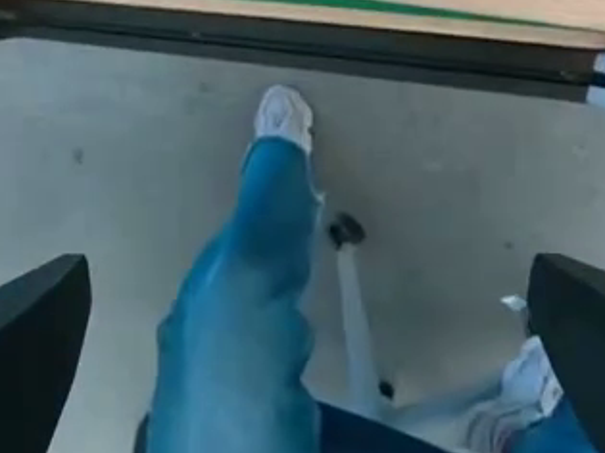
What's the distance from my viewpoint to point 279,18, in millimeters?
240 mm

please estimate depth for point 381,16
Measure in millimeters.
207 mm

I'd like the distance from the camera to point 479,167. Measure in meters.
0.822 m

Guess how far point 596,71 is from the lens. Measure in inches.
8.4 in

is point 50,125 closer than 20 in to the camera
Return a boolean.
false

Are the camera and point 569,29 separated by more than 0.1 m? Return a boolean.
true

